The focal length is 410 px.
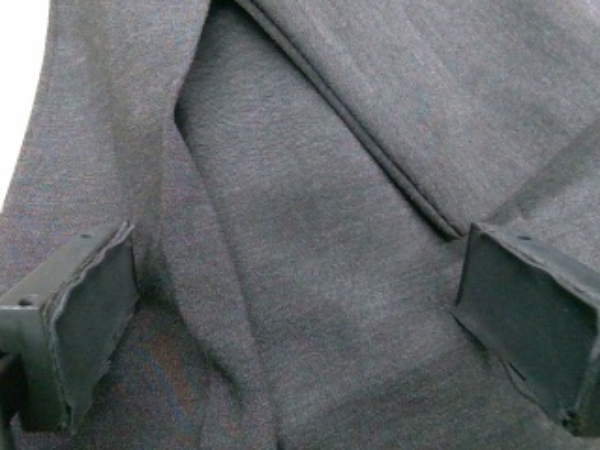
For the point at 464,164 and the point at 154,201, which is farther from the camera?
the point at 464,164

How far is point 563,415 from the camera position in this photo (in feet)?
0.25

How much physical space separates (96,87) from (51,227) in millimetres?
56

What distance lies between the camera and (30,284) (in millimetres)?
67

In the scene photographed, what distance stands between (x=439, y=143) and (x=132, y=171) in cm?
10.2

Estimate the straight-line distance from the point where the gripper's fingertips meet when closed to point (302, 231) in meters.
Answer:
0.01

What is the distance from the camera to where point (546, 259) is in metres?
0.08

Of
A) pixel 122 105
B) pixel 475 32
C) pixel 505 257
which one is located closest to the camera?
pixel 505 257

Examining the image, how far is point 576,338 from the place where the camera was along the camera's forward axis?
0.242 ft

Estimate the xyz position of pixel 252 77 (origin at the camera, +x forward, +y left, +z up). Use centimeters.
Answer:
(14.7, 1.8, 5.4)

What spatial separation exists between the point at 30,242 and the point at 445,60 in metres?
0.16

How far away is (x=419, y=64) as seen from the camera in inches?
6.32

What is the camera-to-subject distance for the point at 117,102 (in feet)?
0.41

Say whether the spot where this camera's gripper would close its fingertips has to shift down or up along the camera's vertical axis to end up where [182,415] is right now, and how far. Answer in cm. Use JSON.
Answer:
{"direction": "down", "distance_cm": 3.8}

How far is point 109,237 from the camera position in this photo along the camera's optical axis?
8.8 cm

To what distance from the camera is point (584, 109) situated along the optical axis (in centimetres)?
16.6

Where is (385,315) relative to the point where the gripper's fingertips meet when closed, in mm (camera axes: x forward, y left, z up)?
(3, -25, -18)

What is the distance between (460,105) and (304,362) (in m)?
0.11

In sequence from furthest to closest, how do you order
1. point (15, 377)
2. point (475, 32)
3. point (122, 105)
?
point (475, 32) → point (122, 105) → point (15, 377)

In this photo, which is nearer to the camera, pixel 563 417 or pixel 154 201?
pixel 563 417

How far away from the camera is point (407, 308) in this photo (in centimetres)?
12.0

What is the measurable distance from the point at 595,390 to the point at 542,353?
0.01 meters

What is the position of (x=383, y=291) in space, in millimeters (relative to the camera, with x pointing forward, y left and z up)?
(122, -24, -19)

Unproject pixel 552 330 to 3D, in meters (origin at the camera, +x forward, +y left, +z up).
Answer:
(0.079, -0.046, -0.019)

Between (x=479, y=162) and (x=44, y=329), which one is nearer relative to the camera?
(x=44, y=329)

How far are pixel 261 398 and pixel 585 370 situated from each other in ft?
0.21

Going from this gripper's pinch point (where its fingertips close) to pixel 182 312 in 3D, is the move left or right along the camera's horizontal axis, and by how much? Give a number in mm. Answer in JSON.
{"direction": "left", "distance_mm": 29}
